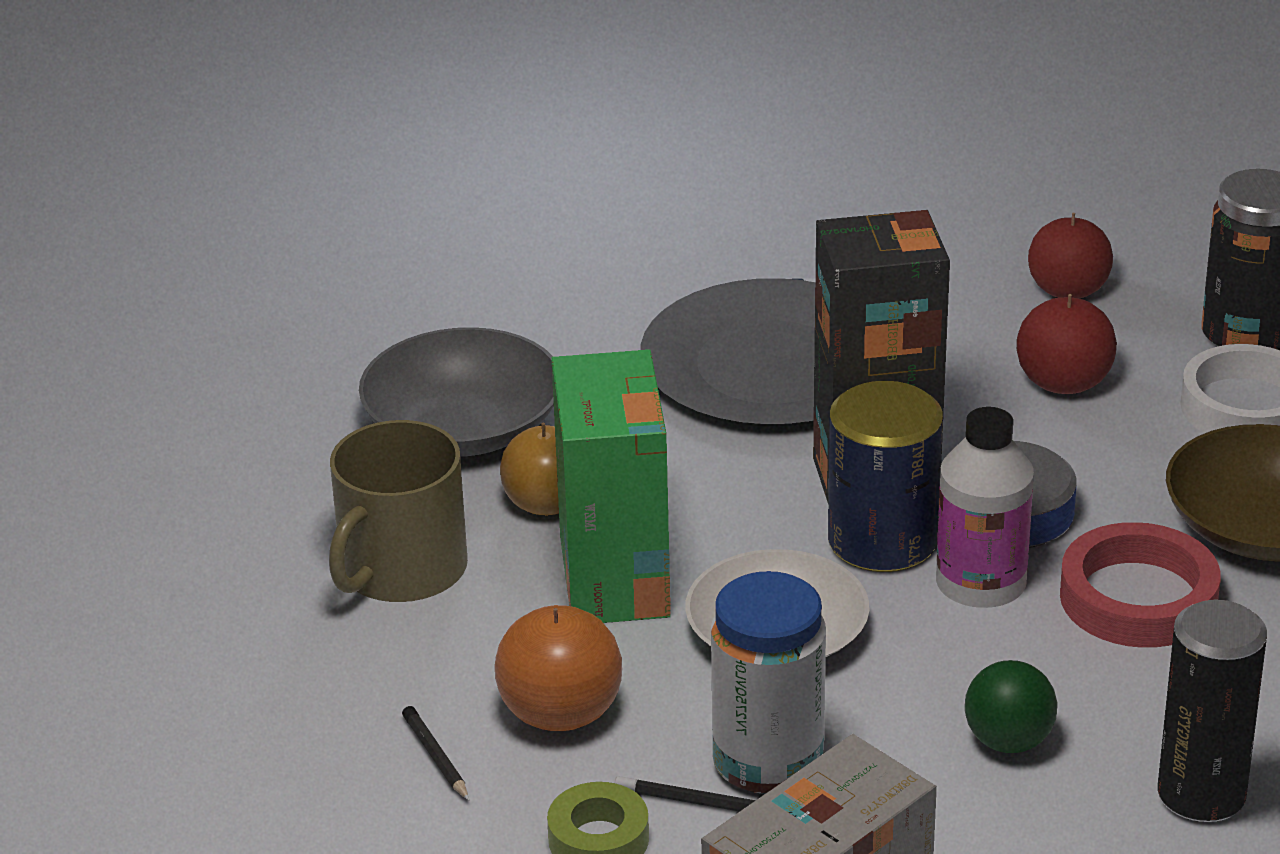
- What depth does the camera see the bottle at (x=984, y=514) at?
- 1.88m
- Given the bowl at (x=462, y=385) and the can at (x=1211, y=710), return the one closer to the camera.
- the can
- Along the viewing direction, how far away is the jar at (x=767, y=679)?
- 1.72m
- need distance the point at (x=793, y=654) to the can at (x=1211, y=710)
- 0.24m
- What distance separates the point at (x=950, y=305) from the camera?
- 2.22m
- What's the z-distance of the point at (x=6, y=433) from the camera?
- 2.11m
- How much distance separates the camera from the point at (x=1039, y=468)?
- 1.99m
- Guess how far the point at (x=860, y=551) is from the lens.
- 1.94m
